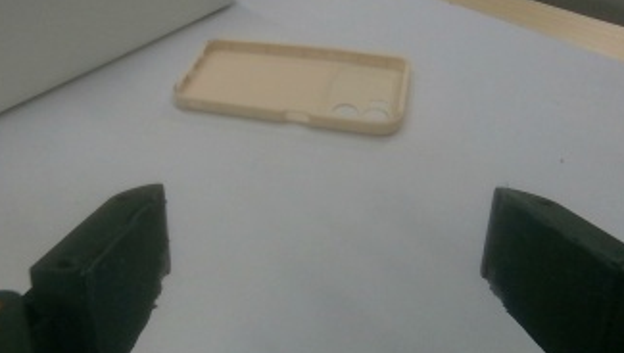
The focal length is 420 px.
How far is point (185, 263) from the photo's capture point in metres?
0.212

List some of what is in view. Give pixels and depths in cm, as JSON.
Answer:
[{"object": "beige case", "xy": [290, 83], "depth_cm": 30.5}]

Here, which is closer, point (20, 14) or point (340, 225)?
point (340, 225)

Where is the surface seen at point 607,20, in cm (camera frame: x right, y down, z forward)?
(104.0, -55.2, 153.1)

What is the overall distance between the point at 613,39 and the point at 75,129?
1.300 feet

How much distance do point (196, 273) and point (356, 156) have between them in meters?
0.116

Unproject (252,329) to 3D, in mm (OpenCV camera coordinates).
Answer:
(-28, 70, 190)

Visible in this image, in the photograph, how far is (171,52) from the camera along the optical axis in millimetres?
337

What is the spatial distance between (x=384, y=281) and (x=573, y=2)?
183.3cm

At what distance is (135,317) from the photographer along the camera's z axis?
77 millimetres

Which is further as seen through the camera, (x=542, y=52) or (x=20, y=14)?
(x=542, y=52)

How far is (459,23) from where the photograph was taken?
0.346 m

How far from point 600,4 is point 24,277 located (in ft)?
6.444

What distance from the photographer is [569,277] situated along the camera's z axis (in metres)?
0.077

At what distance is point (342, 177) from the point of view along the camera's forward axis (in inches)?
9.72

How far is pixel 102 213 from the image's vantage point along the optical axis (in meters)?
0.079

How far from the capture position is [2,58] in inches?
10.63

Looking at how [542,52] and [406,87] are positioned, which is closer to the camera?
[406,87]
